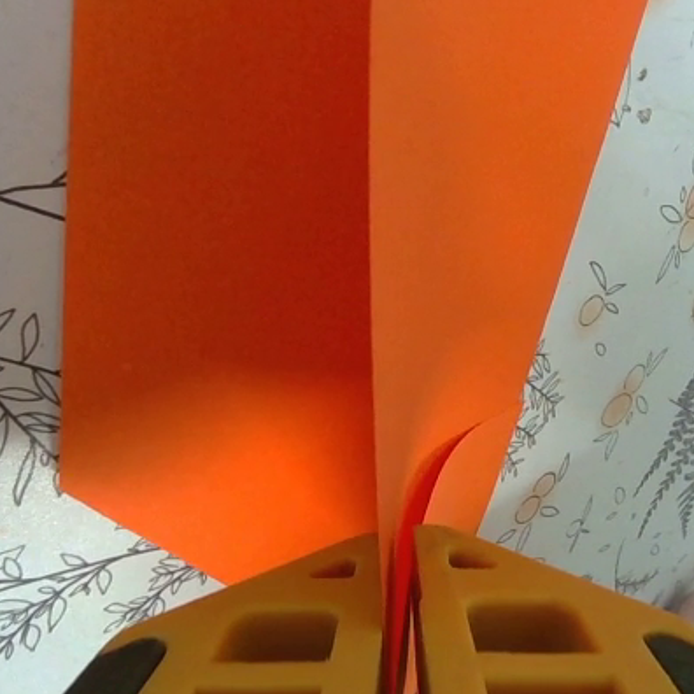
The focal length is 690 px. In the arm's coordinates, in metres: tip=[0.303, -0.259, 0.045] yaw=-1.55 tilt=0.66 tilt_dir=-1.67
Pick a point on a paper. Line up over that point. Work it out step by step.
Paper: at (346, 200)
Going straight down, the gripper lands at: (332, 489)
Offset right in the image ~ 0.007 m
Offset up in the image ~ 0.045 m
Image right, in the arm's axes = (cos(yaw), sin(yaw)) = (cos(-1.55), sin(-1.55)) = (0.021, -1.000)
Image up, in the arm's axes = (-sin(yaw), cos(yaw)) = (1.000, 0.021)
Move = offset right * image right + offset up * image up = 0.007 * (0.021, -1.000) + 0.045 * (1.000, 0.021) = (0.045, -0.006) m
New position = tip + move = (0.303, -0.259) + (0.045, -0.006) = (0.348, -0.265) m
Distance to move = sqrt(0.045**2 + (-0.006)**2) = 0.045 m
Lined up already (within 0.02 m)? 0.045 >= 0.02, so no
